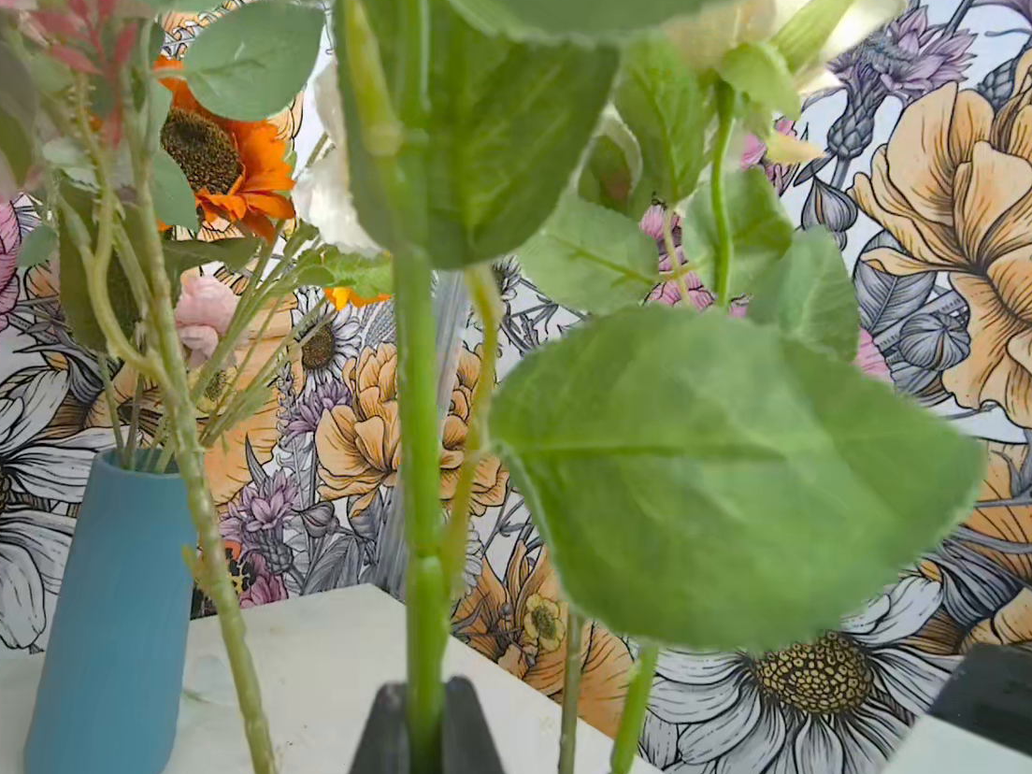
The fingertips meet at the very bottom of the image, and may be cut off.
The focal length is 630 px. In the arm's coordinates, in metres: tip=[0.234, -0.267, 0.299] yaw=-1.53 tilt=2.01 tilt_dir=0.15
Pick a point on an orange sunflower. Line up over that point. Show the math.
Orange sunflower: at (228, 154)
Where the gripper would land: below the image
Gap right in the image ~ -0.121 m
Gap up in the image ~ 0.216 m
Image right, in the arm's axes = (cos(yaw), sin(yaw)) = (cos(-1.53), sin(-1.53)) = (0.041, -0.999)
Image up, in the arm's axes = (-sin(yaw), cos(yaw)) = (0.999, 0.041)
Move = gap right * image right + gap up * image up = -0.121 * (0.041, -0.999) + 0.216 * (0.999, 0.041) = (0.211, 0.130) m
Goal = tip + move = (0.234, -0.267) + (0.211, 0.130) = (0.445, -0.137) m
Length of the move = sqrt(0.211**2 + 0.130**2) = 0.248 m
Lined up to begin with (within 0.02 m)? 0.248 >= 0.02, so no
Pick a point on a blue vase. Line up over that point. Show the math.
Blue vase: at (109, 683)
Where the gripper would land: below the image
Gap right in the image ~ -0.164 m
Gap up in the image ~ 0.324 m
Image right, in the arm's axes = (cos(yaw), sin(yaw)) = (cos(-1.53), sin(-1.53)) = (0.041, -0.999)
Image up, in the arm's axes = (-sin(yaw), cos(yaw)) = (0.999, 0.041)
Move = gap right * image right + gap up * image up = -0.164 * (0.041, -0.999) + 0.324 * (0.999, 0.041) = (0.317, 0.177) m
Goal = tip + move = (0.234, -0.267) + (0.317, 0.177) = (0.551, -0.090) m
Length of the move = sqrt(0.317**2 + 0.177**2) = 0.363 m
Lined up to begin with (within 0.02 m)? 0.363 >= 0.02, so no
